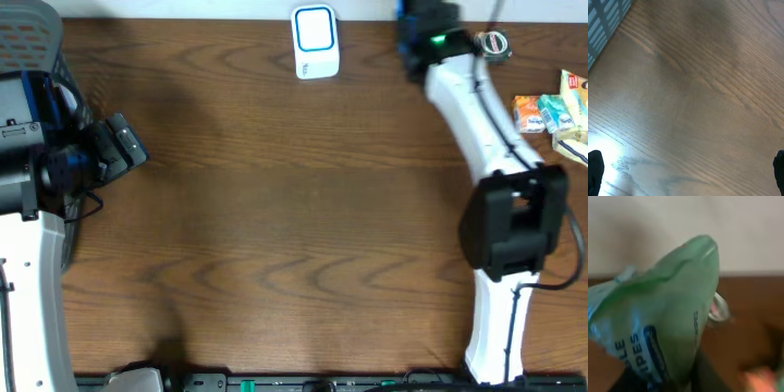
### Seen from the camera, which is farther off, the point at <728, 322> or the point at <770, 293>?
The point at <770, 293>

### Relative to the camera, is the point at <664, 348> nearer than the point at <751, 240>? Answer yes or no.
Yes

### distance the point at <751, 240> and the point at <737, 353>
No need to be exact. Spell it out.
Twenty centimetres

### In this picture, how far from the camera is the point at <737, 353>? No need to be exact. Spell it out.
Thirty-four centimetres

